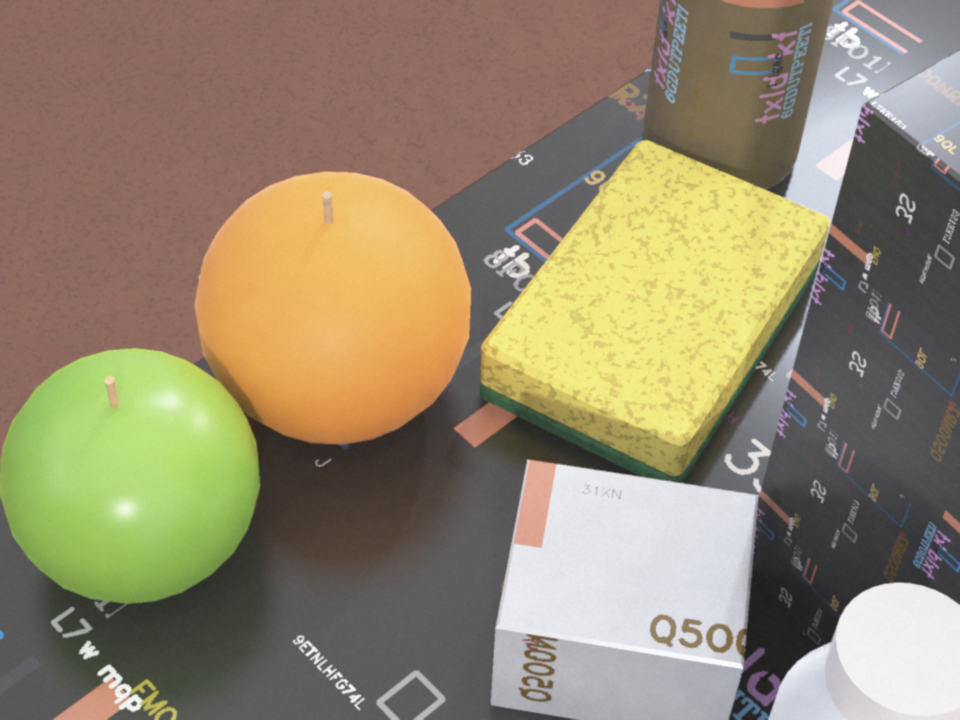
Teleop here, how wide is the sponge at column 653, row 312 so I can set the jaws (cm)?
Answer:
7.0 centimeters
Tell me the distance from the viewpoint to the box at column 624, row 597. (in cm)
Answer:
44.3 centimeters
